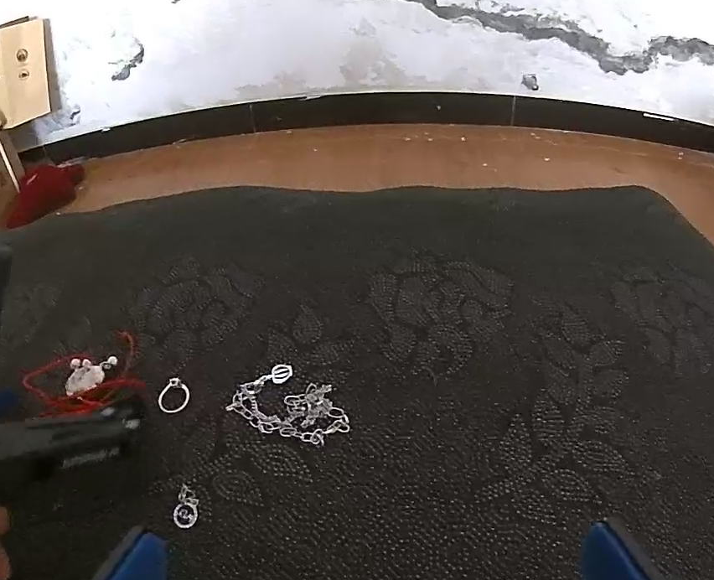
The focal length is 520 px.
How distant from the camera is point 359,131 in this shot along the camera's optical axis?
1516 mm

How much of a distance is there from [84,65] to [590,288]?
1661 millimetres

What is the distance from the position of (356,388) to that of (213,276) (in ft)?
0.471

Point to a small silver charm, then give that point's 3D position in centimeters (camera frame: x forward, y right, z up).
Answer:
(188, 508), at (22.6, -8.5, -10.4)

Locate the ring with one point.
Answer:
(175, 395)

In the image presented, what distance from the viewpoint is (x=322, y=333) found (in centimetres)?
30.6

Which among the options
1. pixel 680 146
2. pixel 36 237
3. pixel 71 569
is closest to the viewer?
pixel 71 569

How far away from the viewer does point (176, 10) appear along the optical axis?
4.253ft

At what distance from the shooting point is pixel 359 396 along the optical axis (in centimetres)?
26.9

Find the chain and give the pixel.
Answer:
[299,411]

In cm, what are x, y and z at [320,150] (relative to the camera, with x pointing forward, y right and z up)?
(143.9, -10.5, 40.4)

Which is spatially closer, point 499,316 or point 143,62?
point 499,316

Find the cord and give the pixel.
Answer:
(81, 390)

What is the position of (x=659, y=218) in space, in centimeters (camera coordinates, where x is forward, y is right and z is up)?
(38.7, 25.7, 7.3)

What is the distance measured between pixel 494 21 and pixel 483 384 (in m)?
1.369

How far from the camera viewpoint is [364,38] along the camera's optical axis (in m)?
1.369

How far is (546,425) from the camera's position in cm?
24.8

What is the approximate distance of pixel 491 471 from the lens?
231mm

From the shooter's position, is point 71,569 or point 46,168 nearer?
point 71,569

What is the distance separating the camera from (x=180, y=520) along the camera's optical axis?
0.222 metres

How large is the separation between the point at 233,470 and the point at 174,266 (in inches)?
7.16
